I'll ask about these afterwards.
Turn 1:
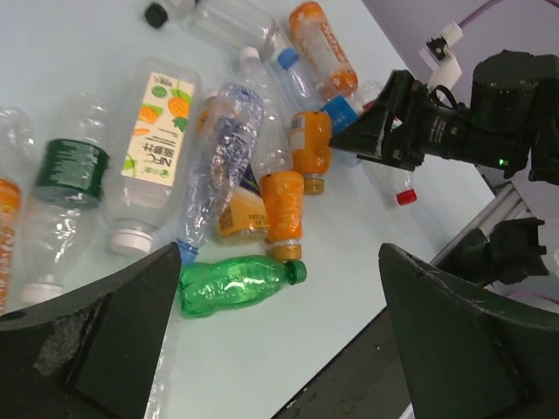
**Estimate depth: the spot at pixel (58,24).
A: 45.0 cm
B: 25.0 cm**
A: 45.0 cm

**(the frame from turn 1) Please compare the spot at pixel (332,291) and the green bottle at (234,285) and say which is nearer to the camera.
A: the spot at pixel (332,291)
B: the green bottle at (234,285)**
B: the green bottle at (234,285)

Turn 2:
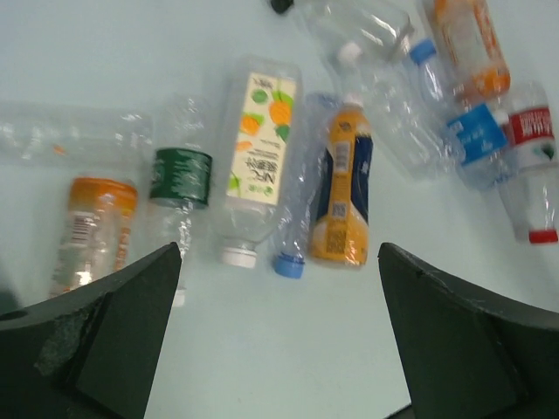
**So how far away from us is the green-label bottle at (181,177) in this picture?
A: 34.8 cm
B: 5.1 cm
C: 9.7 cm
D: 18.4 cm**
A: 34.8 cm

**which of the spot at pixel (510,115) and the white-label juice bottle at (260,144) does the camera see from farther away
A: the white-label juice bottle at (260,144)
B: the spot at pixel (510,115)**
B: the spot at pixel (510,115)

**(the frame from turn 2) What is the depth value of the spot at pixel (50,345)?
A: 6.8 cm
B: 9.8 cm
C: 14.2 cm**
A: 6.8 cm

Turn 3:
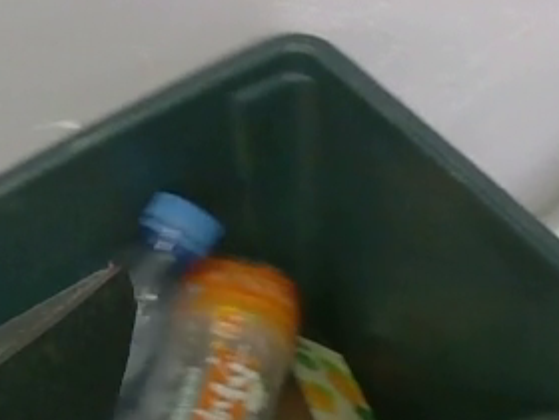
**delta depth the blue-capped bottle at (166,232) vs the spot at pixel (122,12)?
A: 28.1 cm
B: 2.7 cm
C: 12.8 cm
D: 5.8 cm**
D: 5.8 cm

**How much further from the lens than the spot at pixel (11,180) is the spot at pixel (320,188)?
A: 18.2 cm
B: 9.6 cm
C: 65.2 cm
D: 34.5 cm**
B: 9.6 cm

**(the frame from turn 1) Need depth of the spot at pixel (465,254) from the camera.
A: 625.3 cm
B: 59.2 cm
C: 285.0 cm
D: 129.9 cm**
B: 59.2 cm

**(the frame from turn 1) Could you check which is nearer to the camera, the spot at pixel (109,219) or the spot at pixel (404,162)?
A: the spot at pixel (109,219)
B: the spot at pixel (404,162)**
A: the spot at pixel (109,219)

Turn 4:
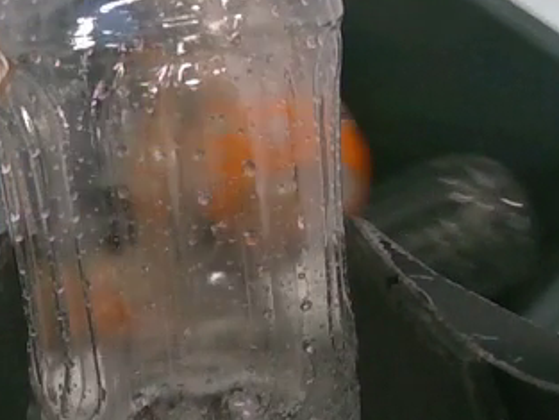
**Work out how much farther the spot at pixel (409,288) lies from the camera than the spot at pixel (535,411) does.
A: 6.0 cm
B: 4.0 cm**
B: 4.0 cm

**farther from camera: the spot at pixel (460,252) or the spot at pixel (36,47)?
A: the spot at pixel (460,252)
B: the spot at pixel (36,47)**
A: the spot at pixel (460,252)

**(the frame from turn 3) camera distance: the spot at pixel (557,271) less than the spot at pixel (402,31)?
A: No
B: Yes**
B: Yes

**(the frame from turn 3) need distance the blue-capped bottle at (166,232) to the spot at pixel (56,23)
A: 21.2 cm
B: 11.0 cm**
B: 11.0 cm

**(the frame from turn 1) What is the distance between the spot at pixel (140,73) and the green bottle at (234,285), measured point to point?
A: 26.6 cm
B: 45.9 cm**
A: 26.6 cm

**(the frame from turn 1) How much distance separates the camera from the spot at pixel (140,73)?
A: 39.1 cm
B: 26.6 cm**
A: 39.1 cm

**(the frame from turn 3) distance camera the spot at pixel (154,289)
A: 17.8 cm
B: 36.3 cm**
B: 36.3 cm

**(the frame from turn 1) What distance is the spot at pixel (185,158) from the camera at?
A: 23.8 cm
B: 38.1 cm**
B: 38.1 cm

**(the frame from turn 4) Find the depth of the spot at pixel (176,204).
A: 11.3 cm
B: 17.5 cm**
A: 11.3 cm

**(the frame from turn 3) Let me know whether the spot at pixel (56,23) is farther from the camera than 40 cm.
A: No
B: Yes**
A: No

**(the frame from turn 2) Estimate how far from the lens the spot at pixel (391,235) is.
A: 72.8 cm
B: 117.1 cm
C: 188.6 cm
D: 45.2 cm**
D: 45.2 cm

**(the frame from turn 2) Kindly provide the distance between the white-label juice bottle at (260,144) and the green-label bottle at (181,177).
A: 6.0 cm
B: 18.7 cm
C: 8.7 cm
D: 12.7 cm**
C: 8.7 cm

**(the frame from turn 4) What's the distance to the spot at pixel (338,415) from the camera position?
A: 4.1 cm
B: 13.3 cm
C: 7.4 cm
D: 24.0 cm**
B: 13.3 cm

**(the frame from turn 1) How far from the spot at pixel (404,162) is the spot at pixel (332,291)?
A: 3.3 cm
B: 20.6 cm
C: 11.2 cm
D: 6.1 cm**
B: 20.6 cm

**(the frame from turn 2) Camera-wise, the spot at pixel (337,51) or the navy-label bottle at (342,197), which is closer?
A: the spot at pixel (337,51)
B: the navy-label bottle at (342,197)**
B: the navy-label bottle at (342,197)

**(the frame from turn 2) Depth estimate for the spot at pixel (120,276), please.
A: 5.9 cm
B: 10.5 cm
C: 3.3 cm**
B: 10.5 cm

